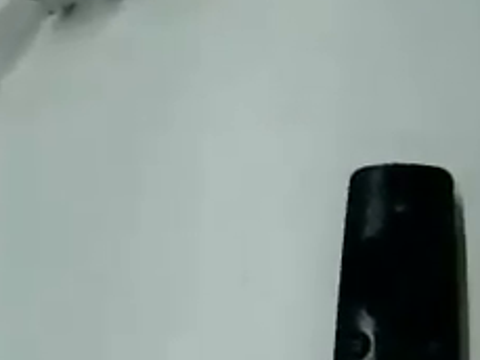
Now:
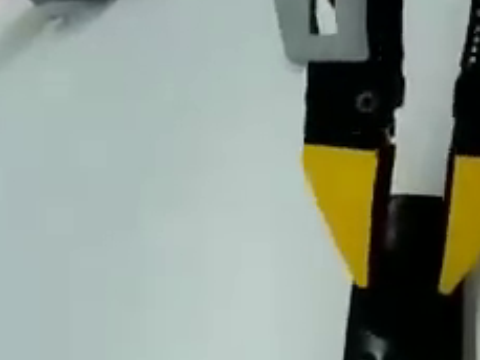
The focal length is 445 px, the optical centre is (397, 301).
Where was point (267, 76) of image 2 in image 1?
[457, 82]
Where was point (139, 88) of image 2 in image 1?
[261, 95]
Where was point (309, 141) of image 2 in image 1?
moved
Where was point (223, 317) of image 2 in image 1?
out of view
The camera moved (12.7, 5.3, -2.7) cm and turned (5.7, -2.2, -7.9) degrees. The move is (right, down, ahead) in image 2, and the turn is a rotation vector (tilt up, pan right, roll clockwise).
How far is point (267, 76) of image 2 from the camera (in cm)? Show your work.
In image 1: (457, 82)
Lens distortion: too large to triangulate
Depth ~ 23.1 cm
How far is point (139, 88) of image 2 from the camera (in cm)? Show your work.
In image 1: (261, 95)
Lens distortion: too large to triangulate
Depth ~ 23.6 cm
